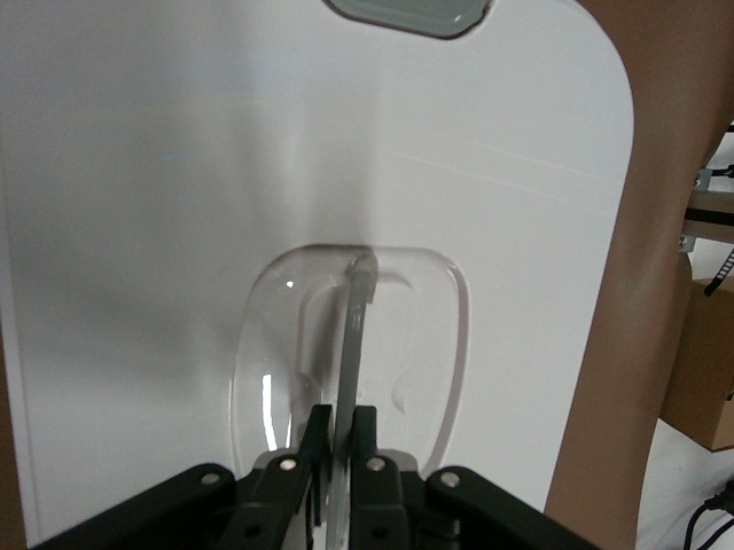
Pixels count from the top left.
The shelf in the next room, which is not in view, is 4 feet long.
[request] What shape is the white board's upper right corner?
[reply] It is rounded, curving smoothly from the top edge to the side.
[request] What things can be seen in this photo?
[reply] There is a black gripper, a clear plastic piece with a thin upright strip, a white board, a brown surface, a cardboard box and some black cables.
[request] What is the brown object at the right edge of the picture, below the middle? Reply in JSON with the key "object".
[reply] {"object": "cardboard box"}
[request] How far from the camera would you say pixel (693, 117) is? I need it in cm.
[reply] 38.4 centimetres.
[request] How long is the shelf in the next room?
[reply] 4 feet long
